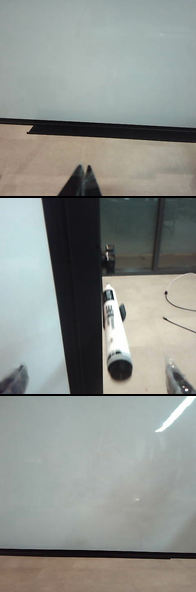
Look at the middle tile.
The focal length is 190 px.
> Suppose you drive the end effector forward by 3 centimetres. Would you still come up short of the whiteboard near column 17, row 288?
Yes.
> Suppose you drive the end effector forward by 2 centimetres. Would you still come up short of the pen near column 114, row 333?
Yes.
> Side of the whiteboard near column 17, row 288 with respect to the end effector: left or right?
left
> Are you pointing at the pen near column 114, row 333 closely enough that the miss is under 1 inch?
Yes.
